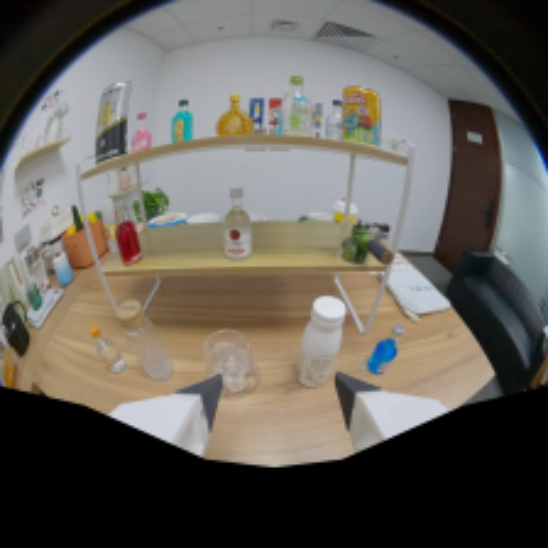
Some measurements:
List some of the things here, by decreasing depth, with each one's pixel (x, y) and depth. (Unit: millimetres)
1. wooden two-tier shelf: [292, 248], 344 mm
2. clear drinking glass: [228, 355], 299 mm
3. small blue bottle: [382, 353], 289 mm
4. white plastic bottle: [333, 125], 288 mm
5. yellow glass bottle: [233, 121], 288 mm
6. clear liquor bottle: [238, 228], 276 mm
7. teal bottle: [182, 125], 274 mm
8. red liquid bottle: [128, 240], 271 mm
9. white plastic bottle: [155, 360], 259 mm
10. white plastic bottle: [321, 341], 236 mm
11. clear liquor bottle: [297, 113], 202 mm

